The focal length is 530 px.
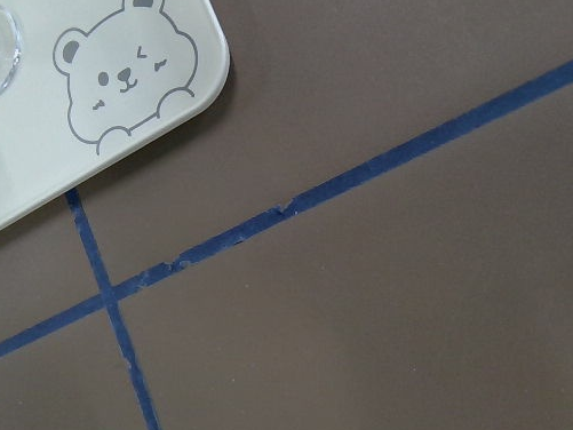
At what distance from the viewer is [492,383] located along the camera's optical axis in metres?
0.265

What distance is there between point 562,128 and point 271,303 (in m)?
0.174

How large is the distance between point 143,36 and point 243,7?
0.225ft

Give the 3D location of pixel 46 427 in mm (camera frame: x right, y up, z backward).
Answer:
(-165, -145, -351)

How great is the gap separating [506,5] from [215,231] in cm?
19.6

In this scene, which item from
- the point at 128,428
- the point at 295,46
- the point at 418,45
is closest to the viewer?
the point at 418,45

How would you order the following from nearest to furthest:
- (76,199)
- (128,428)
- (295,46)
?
(295,46), (128,428), (76,199)

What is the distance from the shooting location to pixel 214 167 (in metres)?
0.320

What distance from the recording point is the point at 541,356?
26.0 centimetres

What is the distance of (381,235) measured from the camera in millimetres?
286

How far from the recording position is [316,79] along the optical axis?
0.991ft

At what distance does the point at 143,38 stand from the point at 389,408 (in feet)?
0.875

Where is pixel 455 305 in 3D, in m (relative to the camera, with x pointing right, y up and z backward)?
(0.086, -0.047, -0.273)

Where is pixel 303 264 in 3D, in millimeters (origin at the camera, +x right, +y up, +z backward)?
(10, -28, -299)

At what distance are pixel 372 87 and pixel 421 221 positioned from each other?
7.7 cm

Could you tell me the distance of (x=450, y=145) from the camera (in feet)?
0.912

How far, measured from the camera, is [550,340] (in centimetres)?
25.9

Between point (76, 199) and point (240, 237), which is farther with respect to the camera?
point (76, 199)

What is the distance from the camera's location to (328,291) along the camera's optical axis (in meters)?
0.294

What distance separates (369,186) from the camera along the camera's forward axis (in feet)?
0.950

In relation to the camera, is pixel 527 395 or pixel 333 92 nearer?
pixel 527 395

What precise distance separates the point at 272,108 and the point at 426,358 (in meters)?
0.162

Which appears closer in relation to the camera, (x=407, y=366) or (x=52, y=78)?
(x=407, y=366)
